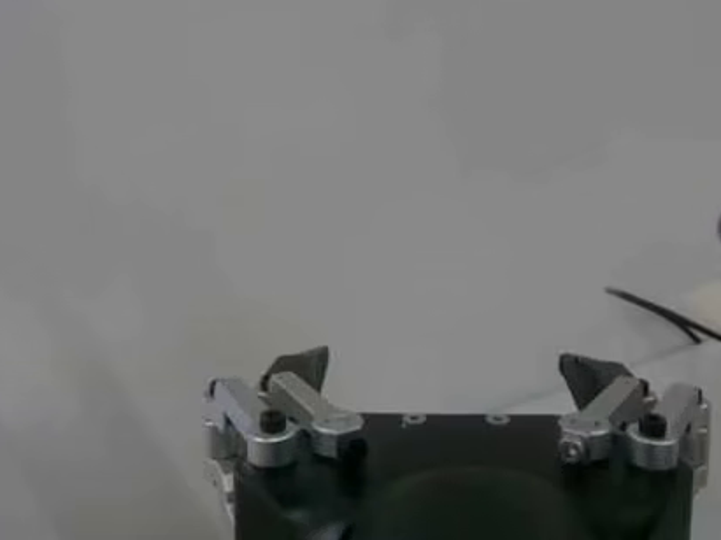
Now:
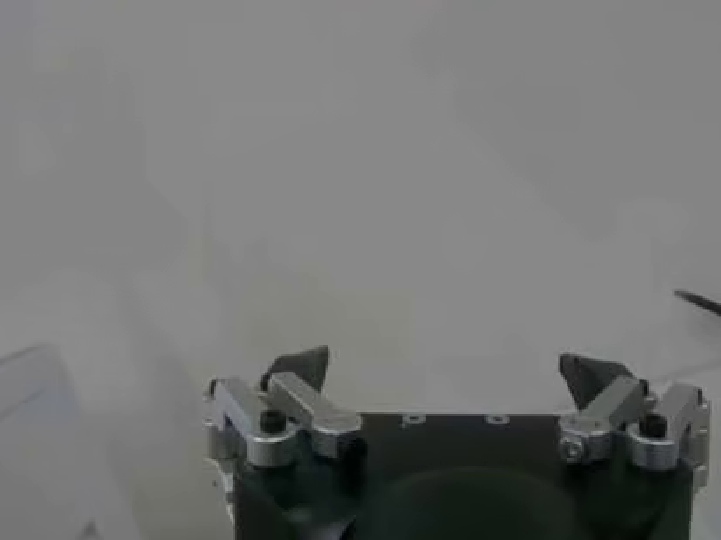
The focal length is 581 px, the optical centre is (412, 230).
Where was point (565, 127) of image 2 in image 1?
[500, 128]
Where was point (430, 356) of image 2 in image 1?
[369, 359]
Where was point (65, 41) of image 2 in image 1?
out of view
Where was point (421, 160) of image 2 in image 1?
[357, 161]
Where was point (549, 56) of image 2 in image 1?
[483, 58]
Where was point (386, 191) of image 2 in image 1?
[321, 193]
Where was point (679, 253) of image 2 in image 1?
[612, 252]
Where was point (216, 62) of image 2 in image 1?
[142, 59]
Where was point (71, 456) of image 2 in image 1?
out of view
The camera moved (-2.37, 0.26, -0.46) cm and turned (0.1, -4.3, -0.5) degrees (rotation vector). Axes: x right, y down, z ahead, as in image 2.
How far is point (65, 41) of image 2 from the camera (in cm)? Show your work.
Match in image 1: out of view, so can't triangulate
Depth by eye ≈ 66.0 cm
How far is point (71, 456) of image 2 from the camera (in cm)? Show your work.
Match in image 1: out of view, so can't triangulate
Depth by eye ≈ 60.5 cm
